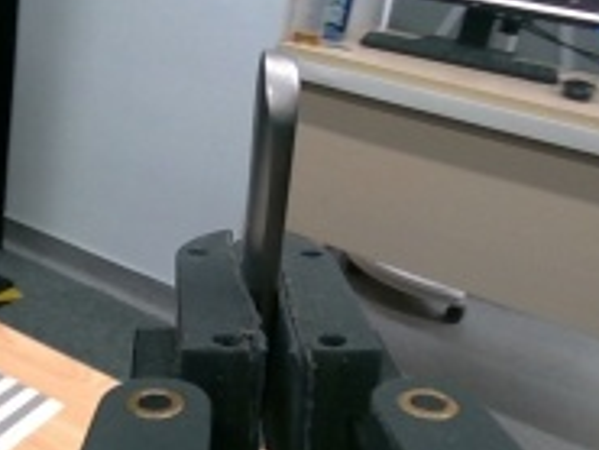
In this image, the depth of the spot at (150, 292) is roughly 1.82 m.
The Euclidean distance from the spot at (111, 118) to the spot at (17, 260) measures 0.52 m.
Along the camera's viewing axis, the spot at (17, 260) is 1.88 m out.
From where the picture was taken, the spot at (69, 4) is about 1.64 m away.
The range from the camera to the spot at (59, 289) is 1.80 m.
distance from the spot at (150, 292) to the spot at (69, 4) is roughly 0.75 m
